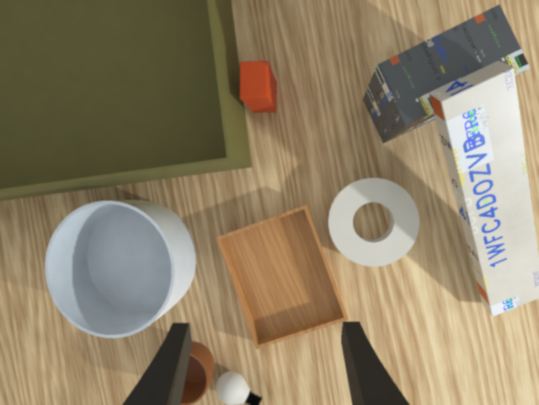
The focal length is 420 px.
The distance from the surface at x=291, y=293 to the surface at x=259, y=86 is 173 mm.
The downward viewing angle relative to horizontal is 82°.
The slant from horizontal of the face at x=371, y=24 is 0°.
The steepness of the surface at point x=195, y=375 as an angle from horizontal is 0°.
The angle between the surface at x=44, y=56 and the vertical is 90°.
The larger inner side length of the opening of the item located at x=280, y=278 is 94 mm.
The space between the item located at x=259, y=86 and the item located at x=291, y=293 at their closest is 82 mm.
